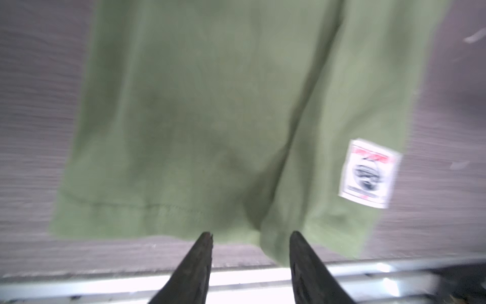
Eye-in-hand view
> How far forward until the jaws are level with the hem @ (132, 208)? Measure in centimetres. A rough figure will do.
About 3 centimetres.
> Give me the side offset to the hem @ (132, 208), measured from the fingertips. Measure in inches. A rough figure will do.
Roughly 3 inches to the left.
